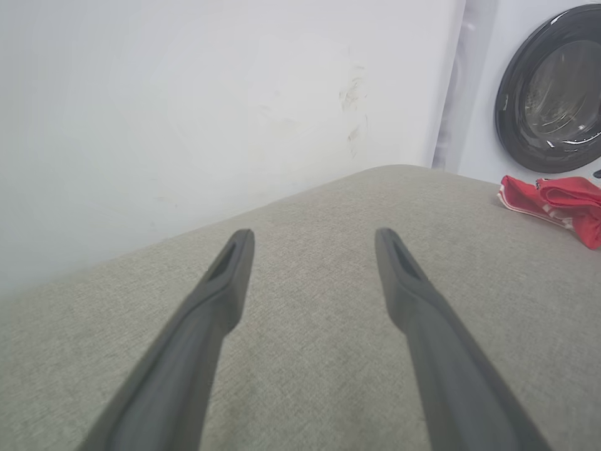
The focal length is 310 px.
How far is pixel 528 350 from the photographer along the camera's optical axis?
0.18 m

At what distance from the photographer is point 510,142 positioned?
1.06 meters

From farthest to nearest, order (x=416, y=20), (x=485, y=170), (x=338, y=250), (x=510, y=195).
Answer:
(x=485, y=170) > (x=416, y=20) > (x=510, y=195) > (x=338, y=250)

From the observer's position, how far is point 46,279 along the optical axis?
399 mm

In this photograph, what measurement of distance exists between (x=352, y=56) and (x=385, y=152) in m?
0.30

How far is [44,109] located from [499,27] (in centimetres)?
124.6

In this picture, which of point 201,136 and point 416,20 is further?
point 416,20

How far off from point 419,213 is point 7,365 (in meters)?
0.37

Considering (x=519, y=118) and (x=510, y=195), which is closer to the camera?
(x=510, y=195)

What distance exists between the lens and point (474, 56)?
1.01 meters

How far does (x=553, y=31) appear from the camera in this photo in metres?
0.88

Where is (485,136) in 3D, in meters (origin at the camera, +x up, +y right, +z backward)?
(0.336, 0.700, -1.095)

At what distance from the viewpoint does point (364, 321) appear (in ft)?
0.68

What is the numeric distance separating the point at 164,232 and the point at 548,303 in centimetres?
48.1

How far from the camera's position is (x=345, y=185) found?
46.6 centimetres

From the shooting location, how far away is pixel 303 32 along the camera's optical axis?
1.762ft

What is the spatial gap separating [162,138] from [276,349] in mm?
360

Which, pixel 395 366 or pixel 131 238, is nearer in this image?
pixel 395 366

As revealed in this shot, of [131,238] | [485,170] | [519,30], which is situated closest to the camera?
[131,238]

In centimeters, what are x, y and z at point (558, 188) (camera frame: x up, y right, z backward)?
(4.0, 28.2, -30.7)

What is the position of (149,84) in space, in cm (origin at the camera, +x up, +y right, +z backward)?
(18.2, -19.3, -40.3)

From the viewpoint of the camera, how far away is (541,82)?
1.00m

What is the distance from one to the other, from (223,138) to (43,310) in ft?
1.11
